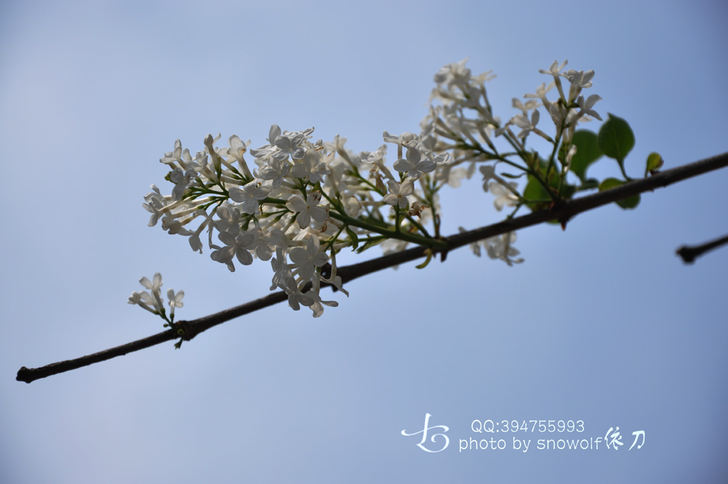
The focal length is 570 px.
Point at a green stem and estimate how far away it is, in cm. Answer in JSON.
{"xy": [390, 233], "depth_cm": 24.0}
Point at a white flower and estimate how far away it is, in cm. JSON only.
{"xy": [308, 258], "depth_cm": 21.6}
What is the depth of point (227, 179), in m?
0.227
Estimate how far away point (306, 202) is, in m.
0.215
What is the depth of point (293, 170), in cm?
21.0
